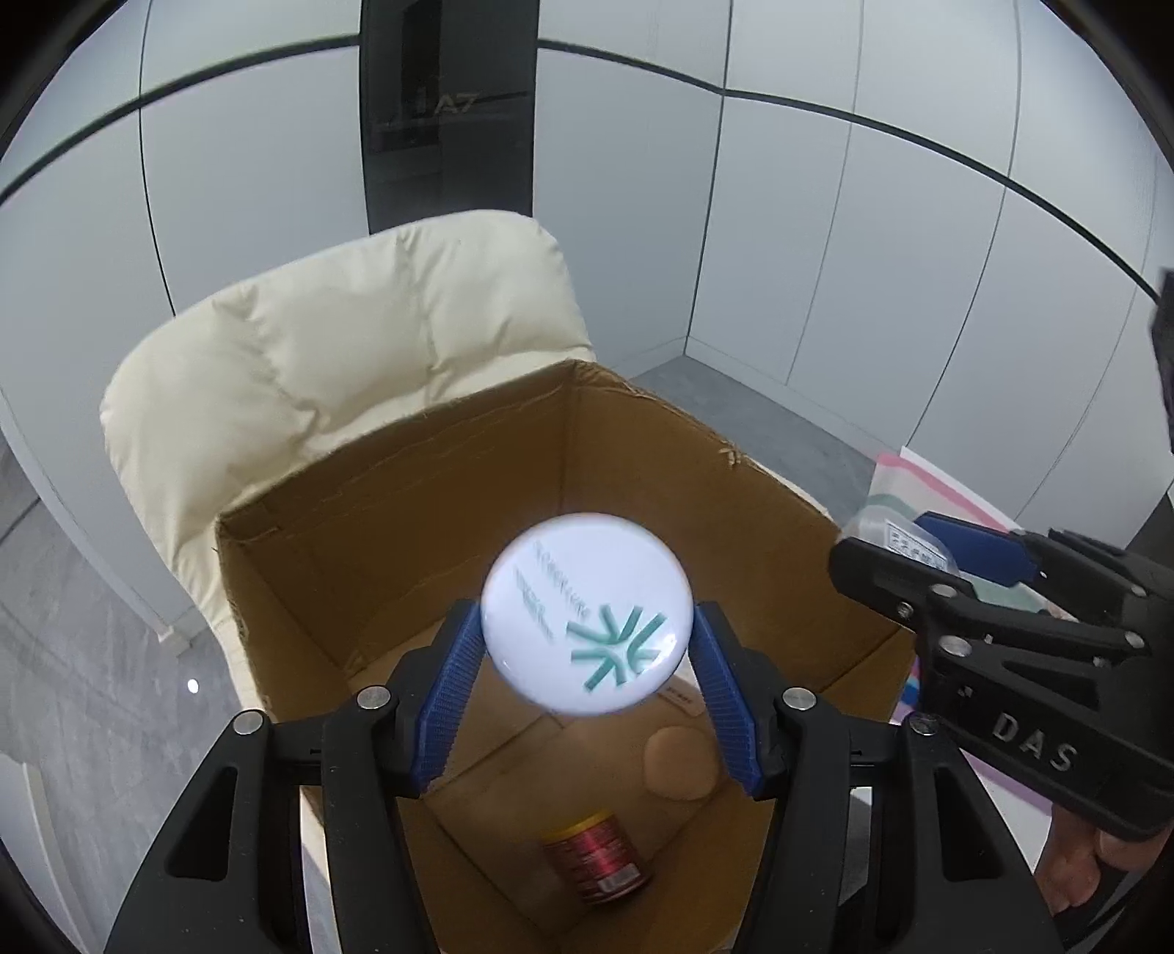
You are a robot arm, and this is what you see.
* **estimated width of the round white case:** 2.2 inches
* **the red can-the open cardboard box closer to camera:** The red can
* **the round white case camera range:** 4.4 inches
* **distance from camera to the cream padded armchair:** 13.9 inches
